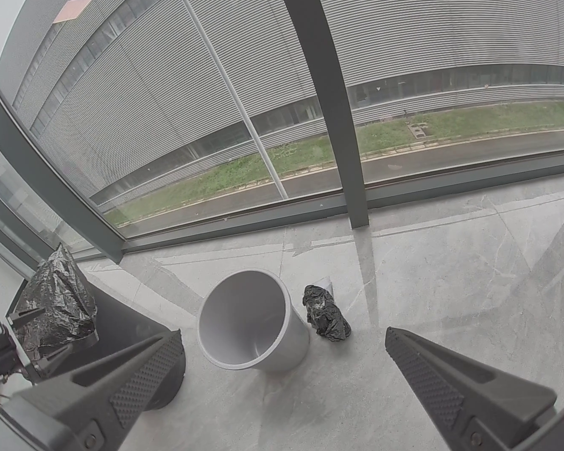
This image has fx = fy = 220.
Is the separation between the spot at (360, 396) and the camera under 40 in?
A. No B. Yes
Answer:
B
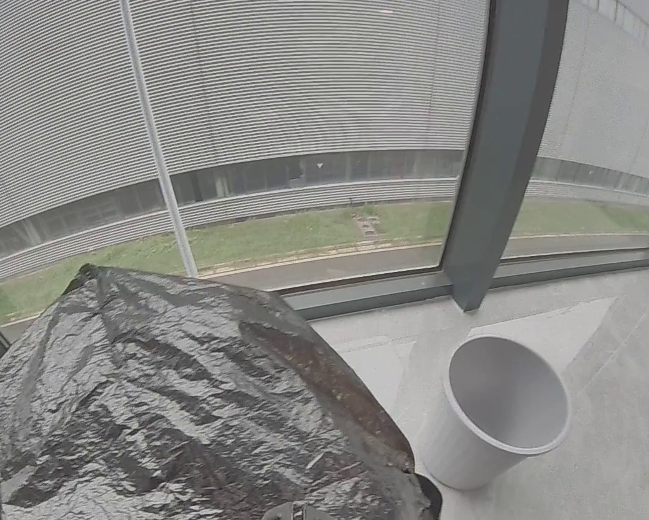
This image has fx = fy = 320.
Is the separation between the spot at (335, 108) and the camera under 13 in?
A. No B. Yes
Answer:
A
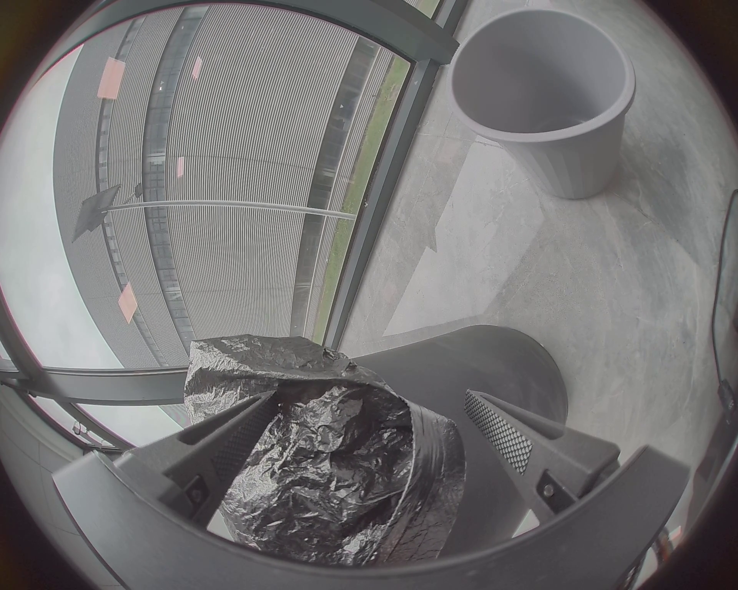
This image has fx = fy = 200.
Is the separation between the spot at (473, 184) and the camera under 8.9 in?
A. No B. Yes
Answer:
A
